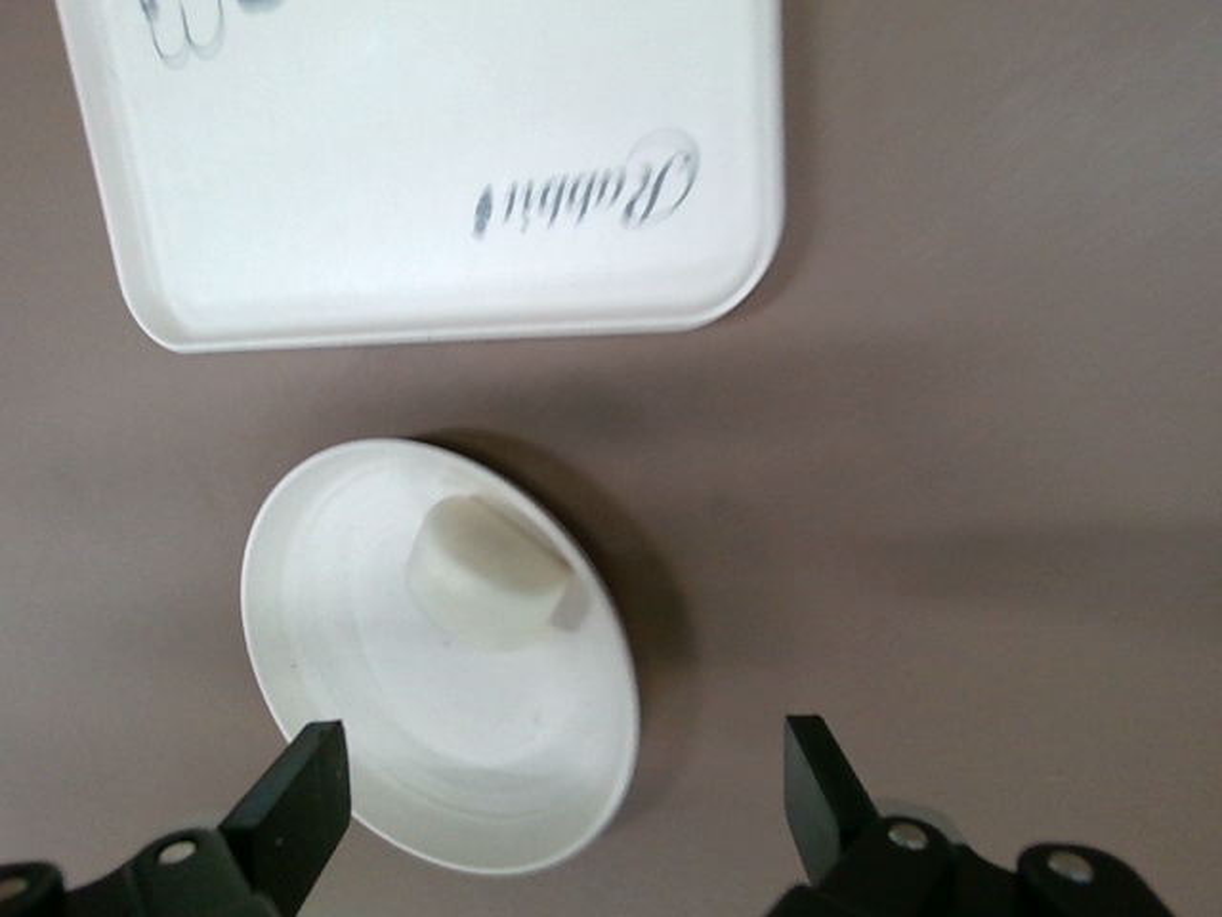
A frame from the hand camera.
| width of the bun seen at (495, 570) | 5.9 centimetres |
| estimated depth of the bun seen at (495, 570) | 27.5 centimetres |
